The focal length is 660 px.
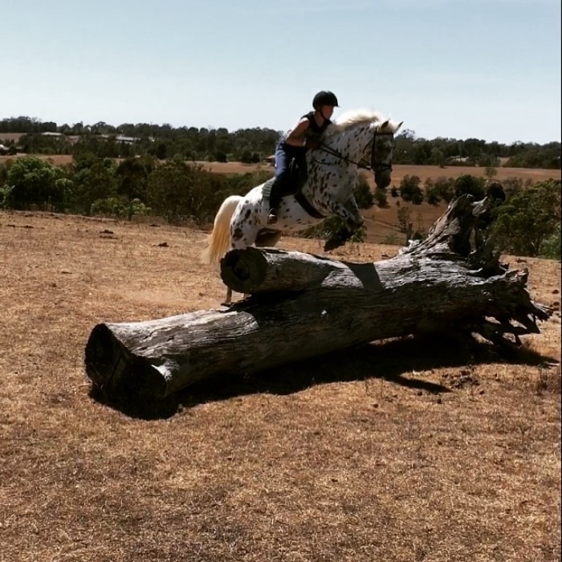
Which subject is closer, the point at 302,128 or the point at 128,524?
the point at 128,524

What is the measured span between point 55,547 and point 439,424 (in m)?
2.96

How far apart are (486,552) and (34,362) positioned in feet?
12.7

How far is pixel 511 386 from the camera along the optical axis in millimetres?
6016

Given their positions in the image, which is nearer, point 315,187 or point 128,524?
point 128,524

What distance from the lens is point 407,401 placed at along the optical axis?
545 cm

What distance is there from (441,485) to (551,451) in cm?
113

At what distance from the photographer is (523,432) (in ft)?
16.1

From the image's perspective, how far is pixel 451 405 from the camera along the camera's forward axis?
17.8 ft

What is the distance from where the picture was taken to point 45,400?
15.8 feet

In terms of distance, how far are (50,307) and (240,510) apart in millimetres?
4375

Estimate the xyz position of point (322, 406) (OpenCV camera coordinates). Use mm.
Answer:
(326, 990, 5188)

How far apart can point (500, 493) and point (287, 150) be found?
397 cm

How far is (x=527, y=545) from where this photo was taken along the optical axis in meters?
3.32

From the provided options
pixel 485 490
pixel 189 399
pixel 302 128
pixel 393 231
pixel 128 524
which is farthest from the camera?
pixel 393 231

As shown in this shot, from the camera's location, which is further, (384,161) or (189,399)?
(384,161)

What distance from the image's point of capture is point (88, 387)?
201 inches

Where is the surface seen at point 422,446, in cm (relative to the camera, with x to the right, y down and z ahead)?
(97, 113, 451)

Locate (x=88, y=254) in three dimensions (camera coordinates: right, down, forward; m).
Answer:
(-3.10, -0.43, 10.61)

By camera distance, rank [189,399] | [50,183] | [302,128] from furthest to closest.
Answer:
[50,183] > [302,128] > [189,399]

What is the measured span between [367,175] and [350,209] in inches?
35.1

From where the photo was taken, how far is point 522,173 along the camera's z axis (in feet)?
122

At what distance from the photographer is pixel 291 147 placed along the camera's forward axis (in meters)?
6.63
